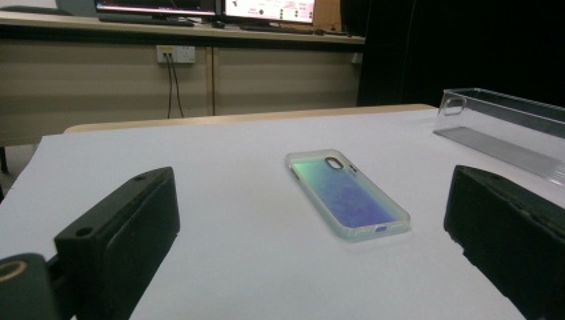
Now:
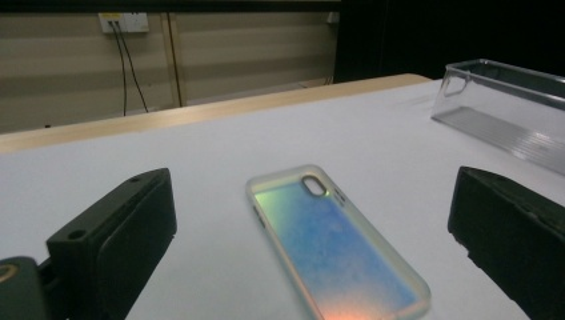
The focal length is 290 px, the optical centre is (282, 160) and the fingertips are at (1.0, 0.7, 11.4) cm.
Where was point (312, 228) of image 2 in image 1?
[331, 184]
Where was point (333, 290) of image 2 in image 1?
[345, 214]
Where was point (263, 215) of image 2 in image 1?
[298, 173]
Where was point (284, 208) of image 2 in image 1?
[312, 172]
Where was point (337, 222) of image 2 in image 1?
[350, 183]
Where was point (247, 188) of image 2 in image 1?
[286, 158]
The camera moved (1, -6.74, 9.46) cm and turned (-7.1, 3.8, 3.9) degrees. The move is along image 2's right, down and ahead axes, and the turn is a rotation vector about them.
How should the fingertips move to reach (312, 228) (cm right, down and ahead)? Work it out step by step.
Match in image 1: (331, 184)
Lens distortion: small
Corrected for the turn = (331, 184) rotated by (7.1, -3.8, -3.9) degrees = (312, 145)
Shift in y = 145 - 228 = -83 px
Pixels from centre = 145 - 160 = -15 px
Depth = (focal length * move down - pixels from centre * move ahead) / shift = (290 * (-6.74) - (-15) * 9.46) / (-83) = (-1954.6 - (-141.9)) / (-83) = -1812.7 / (-83) = 21.8 cm
Right of the camera = (x - centre x) * depth / focal length = (312 - 282) * 21.8 / 290 = 2.3 cm
Down from the camera = (y - centre y) * depth / focal length = (228 - 160) * 21.8 / 290 = 5.1 cm
Offset = (right, down, depth) - fingertips = (2.3, 5.1, 21.8) - (1.0, 0.7, 11.4) = (1.3, 4.4, 10.4) cm
Would closing now pinch that exact spot? no
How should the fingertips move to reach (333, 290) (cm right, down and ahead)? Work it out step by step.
Match in image 1: (345, 214)
Lens distortion: small
Corrected for the turn = (345, 214) rotated by (7.1, -3.8, -3.9) degrees = (327, 173)
Shift in y = 173 - 290 = -117 px
Pixels from centre = 173 - 160 = 13 px
Depth = (focal length * move down - pixels from centre * move ahead) / shift = (290 * (-6.74) - 13 * 9.46) / (-117) = (-1954.6 - 122.98) / (-117) = -2077.58 / (-117) = 17.8 cm
Right of the camera = (x - centre x) * depth / focal length = (333 - 282) * 17.8 / 290 = 3.1 cm
Down from the camera = (y - centre y) * depth / focal length = (290 - 160) * 17.8 / 290 = 8.0 cm
Offset = (right, down, depth) - fingertips = (3.1, 8.0, 17.8) - (1.0, 0.7, 11.4) = (2.1, 7.3, 6.4) cm
Would closing now pinch that exact spot? no
